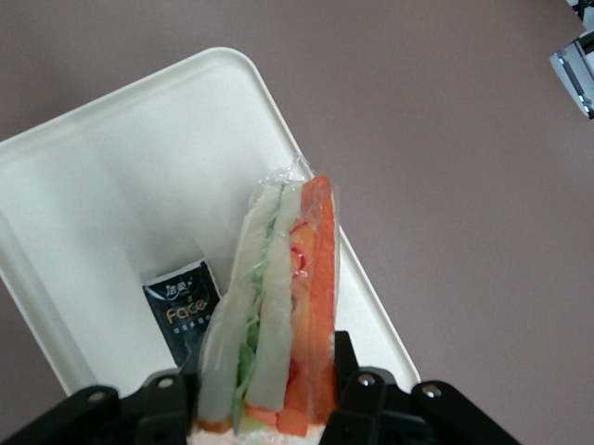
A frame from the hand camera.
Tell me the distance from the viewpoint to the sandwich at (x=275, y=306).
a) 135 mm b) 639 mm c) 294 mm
a)
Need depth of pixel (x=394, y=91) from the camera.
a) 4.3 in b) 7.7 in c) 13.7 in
c)
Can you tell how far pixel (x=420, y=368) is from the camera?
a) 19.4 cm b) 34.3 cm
b)
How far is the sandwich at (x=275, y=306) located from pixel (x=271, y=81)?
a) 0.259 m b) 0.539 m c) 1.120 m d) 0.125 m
a)
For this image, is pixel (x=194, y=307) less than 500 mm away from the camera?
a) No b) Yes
b)
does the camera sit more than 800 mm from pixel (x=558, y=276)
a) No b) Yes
a)
